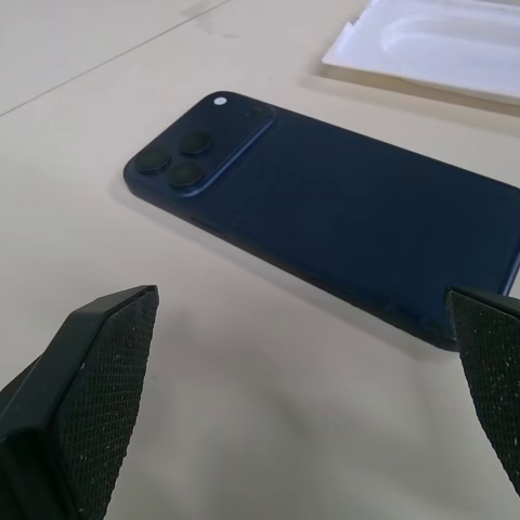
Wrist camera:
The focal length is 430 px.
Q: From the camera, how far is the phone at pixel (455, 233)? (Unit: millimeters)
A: Around 151mm.
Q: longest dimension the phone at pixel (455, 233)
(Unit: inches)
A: About 6.1in, I think.
